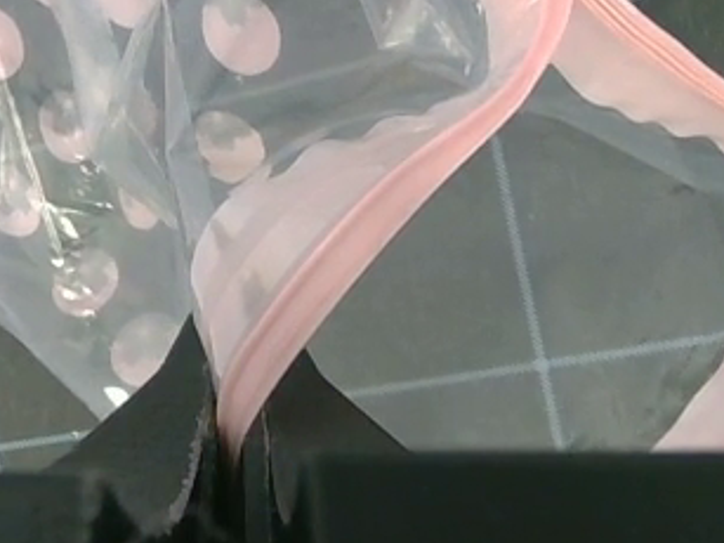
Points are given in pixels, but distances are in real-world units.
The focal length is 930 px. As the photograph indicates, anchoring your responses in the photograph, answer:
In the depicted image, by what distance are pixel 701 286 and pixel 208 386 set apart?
224 mm

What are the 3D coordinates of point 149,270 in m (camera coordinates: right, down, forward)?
(-0.075, 0.000, 0.323)

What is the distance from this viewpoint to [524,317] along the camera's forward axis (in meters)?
0.306

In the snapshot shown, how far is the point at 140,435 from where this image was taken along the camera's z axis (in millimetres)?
90

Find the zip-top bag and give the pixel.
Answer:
[95,62]

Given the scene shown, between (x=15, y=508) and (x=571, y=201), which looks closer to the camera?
(x=15, y=508)

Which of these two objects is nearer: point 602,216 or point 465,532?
point 465,532

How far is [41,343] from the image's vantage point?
0.339 m

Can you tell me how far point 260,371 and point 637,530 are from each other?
0.076 meters

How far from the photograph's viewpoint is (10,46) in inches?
12.54

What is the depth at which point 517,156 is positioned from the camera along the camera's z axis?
30.0 cm

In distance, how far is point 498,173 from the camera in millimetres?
301

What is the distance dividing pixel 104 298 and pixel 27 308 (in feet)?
0.107

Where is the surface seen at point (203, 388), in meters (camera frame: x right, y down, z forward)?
(-0.018, 0.013, 0.106)

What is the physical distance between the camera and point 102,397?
337 mm

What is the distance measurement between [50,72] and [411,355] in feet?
0.530

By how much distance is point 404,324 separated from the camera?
0.313 meters

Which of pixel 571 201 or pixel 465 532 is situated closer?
pixel 465 532
